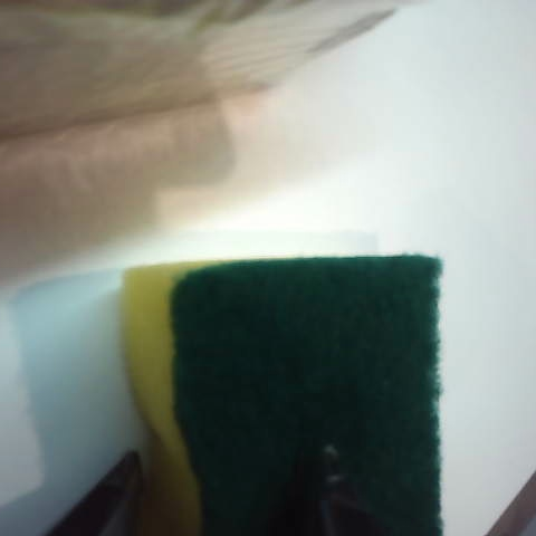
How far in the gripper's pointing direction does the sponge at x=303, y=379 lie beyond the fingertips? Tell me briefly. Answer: Looks like 0.5 cm.
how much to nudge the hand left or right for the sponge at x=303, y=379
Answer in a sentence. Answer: That's 1.4 cm right.
